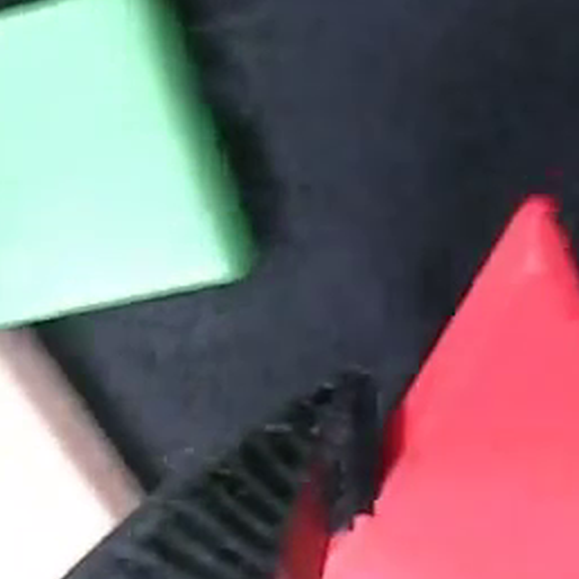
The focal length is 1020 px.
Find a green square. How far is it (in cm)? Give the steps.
Pixel: (46, 143)
Opposite edges: (5, 13), (88, 308)
Size in the image = √((88 − 5)² + (308 − 13)²) = 306 px
True size ≈ 3.6 cm
Distance = focal length × true size ÷ size in the image = 1020 × 3.6 ÷ 306 = 12.0 cm
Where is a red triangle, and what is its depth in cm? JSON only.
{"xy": [512, 544], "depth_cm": 12.9}
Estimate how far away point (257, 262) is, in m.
0.129
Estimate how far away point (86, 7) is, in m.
0.111
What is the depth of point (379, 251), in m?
0.127
